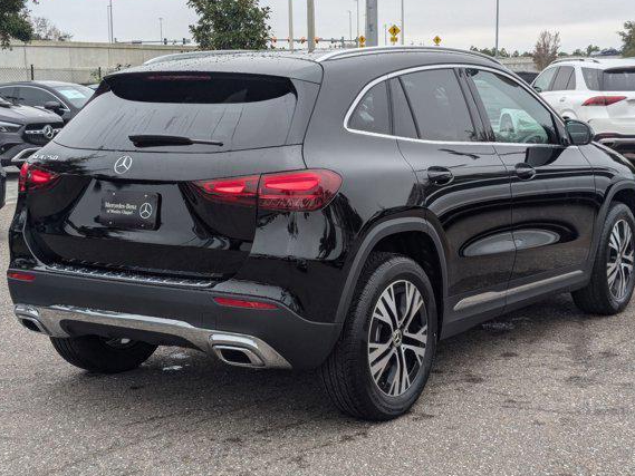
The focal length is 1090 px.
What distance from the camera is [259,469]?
4216 mm

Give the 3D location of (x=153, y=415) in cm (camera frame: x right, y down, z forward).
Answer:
(-75, 81, 494)

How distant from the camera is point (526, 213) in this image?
578cm

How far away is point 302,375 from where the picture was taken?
5.59 m

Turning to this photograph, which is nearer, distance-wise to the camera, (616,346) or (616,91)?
(616,346)

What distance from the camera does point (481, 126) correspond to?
5.56 metres

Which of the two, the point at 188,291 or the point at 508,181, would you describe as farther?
the point at 508,181

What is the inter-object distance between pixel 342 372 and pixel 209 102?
1281 millimetres

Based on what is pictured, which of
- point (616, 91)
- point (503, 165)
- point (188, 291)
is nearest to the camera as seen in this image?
point (188, 291)

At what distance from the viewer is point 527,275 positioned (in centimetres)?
590

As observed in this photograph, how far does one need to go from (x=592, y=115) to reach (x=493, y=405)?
12624 millimetres

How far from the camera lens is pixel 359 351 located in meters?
4.52

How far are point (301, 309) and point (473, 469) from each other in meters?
0.91

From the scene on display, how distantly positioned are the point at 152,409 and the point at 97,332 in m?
0.53

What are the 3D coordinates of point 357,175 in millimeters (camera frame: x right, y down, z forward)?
(168, -261, 4526)

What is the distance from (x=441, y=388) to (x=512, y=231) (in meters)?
0.95

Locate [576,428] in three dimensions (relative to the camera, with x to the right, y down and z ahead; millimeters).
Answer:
(1111, 819, 4656)

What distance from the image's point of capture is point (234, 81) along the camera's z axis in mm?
4627

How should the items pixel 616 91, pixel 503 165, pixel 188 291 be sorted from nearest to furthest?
pixel 188 291 < pixel 503 165 < pixel 616 91

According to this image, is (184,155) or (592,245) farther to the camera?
(592,245)

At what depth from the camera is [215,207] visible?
14.4 feet

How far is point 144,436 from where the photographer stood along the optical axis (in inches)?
183

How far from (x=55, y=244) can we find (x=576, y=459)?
2.41m
